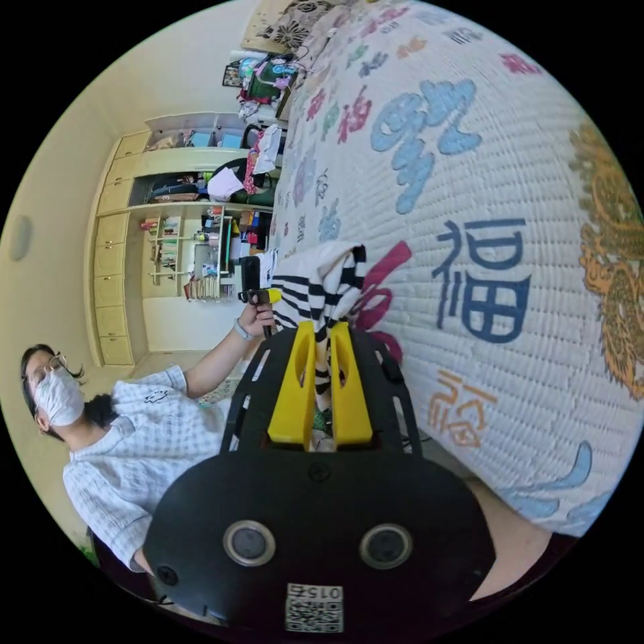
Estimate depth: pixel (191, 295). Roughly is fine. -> approx. 2.1 m
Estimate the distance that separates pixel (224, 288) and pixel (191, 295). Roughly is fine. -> approx. 0.4 m
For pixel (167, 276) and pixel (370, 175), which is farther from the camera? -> pixel (167, 276)
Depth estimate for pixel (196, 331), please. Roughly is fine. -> approx. 2.5 m
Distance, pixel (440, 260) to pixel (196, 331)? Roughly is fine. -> approx. 3.2 m
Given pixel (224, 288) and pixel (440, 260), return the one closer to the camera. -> pixel (440, 260)
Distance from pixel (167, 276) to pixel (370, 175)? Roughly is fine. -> approx. 3.1 m
